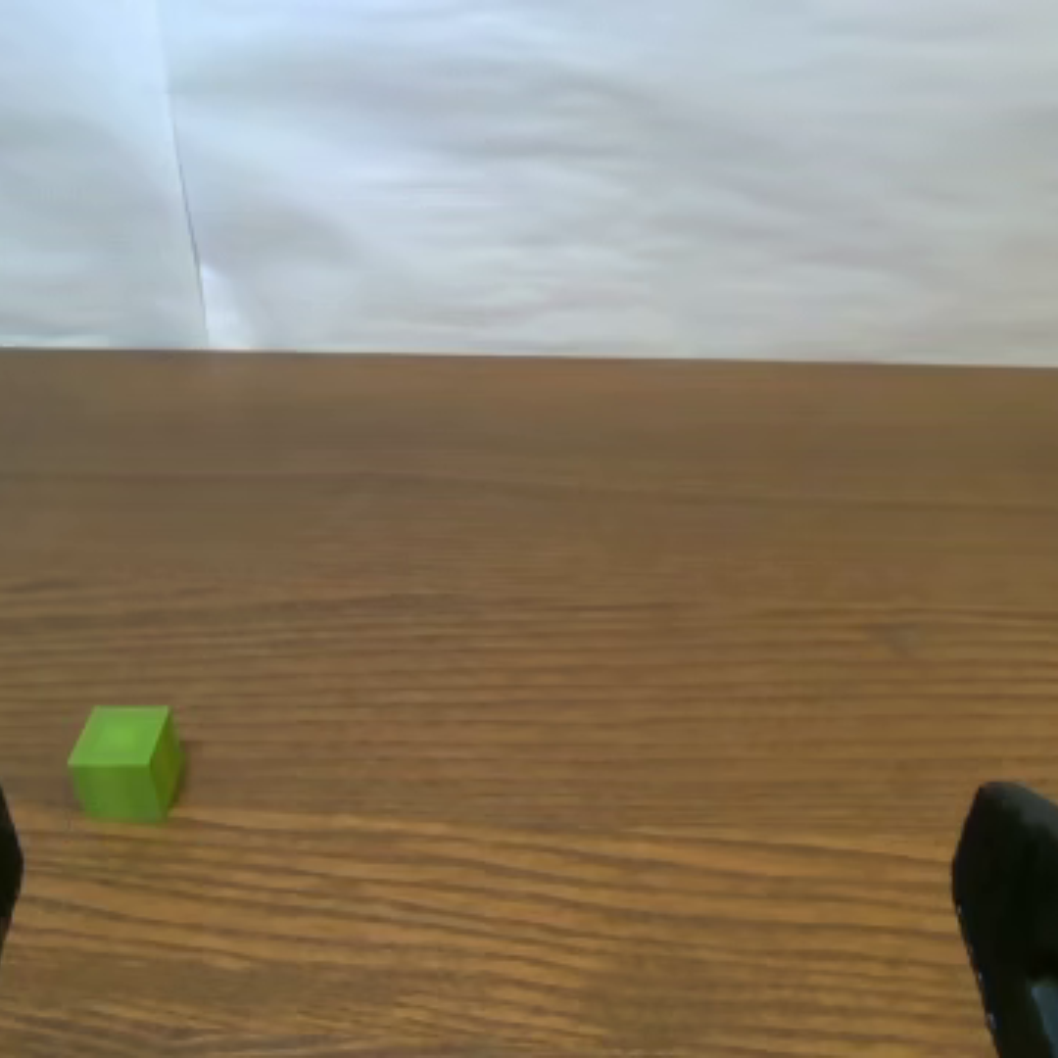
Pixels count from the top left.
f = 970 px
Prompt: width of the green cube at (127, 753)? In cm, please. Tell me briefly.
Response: The true width of the green cube at (127, 753) is 3.4 cm.

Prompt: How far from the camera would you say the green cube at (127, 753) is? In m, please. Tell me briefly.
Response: The distance from the camera to the green cube at (127, 753) is 0.310 m.

